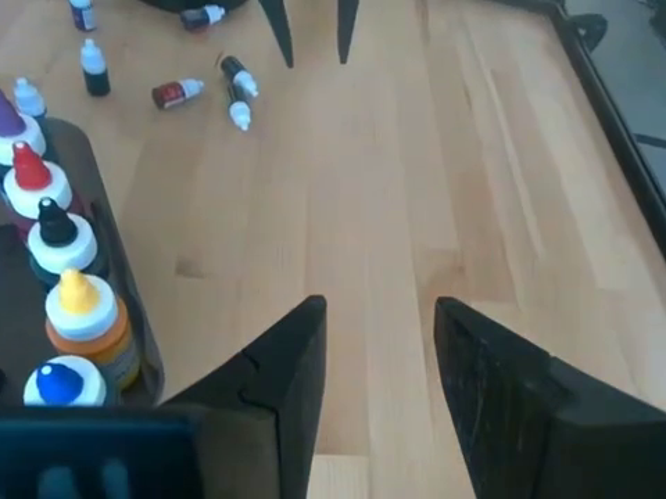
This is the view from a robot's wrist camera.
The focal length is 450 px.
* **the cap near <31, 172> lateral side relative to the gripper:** left
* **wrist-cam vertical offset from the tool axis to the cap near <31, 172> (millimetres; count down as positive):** -14
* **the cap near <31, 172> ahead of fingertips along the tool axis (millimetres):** 119
